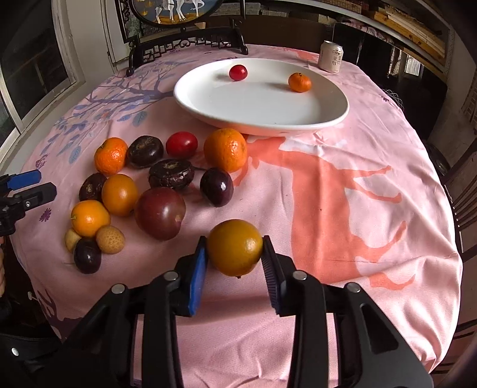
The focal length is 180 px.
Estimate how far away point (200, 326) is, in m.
0.094
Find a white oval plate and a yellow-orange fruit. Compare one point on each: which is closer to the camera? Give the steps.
White oval plate: at (268, 116), depth ≈ 21.5 cm
Yellow-orange fruit: at (235, 247), depth ≈ 10.2 cm
Compare the depths: 10.2 < 21.5
Closer to the camera: yellow-orange fruit
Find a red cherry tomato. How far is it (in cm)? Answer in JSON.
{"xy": [238, 72], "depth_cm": 26.5}
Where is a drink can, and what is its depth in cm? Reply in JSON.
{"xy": [330, 56], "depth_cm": 33.1}
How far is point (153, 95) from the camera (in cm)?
28.0
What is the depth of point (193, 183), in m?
0.166
